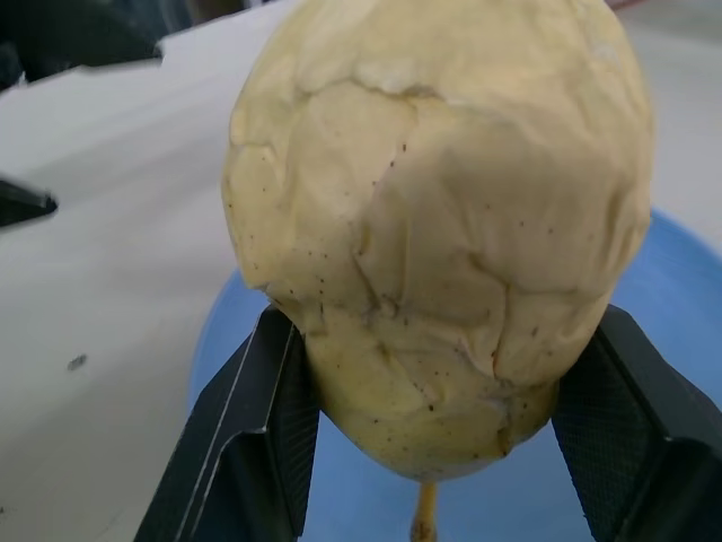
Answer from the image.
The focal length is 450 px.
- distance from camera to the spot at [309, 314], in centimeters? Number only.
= 6.4
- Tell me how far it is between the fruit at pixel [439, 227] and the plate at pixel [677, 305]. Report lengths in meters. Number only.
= 0.165
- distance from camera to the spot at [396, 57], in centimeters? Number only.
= 5.6
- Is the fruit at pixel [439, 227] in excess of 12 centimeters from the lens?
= no
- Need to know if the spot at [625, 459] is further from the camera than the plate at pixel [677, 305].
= no
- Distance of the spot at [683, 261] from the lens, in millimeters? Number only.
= 180
